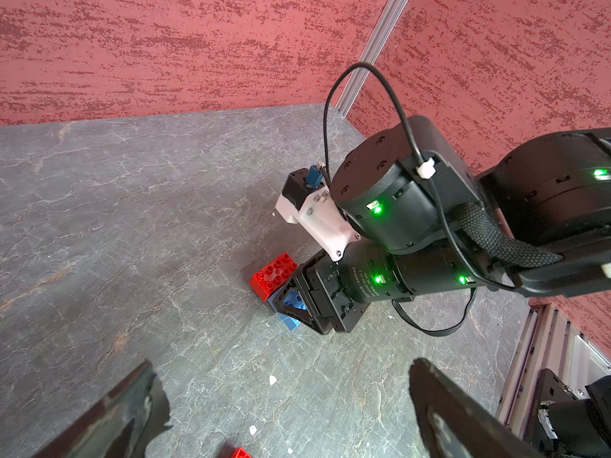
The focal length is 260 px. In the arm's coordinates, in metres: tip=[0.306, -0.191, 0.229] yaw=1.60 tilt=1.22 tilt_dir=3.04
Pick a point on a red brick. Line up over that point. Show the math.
Red brick: pixel (273, 275)
Where the gripper would land: (207, 433)
Gap right in the image ≈ 0.051 m
Gap up in the image ≈ 0.154 m
Image right, in the arm's axes = (cos(yaw), sin(yaw)) = (cos(1.60), sin(1.60)) = (-0.029, 1.000)
Image up, in the arm's axes = (-sin(yaw), cos(yaw)) = (-1.000, -0.029)
Move = gap right × image right + gap up × image up = 0.051 × (-0.029, 1.000) + 0.154 × (-1.000, -0.029) = (-0.155, 0.047) m
Goal = tip + move = (0.306, -0.191) + (-0.155, 0.047) = (0.151, -0.144) m
Length of the move = √((-0.155)² + 0.047²) = 0.162 m
Lined up to begin with (within 0.02 m)? 0.162 ≥ 0.02, so no
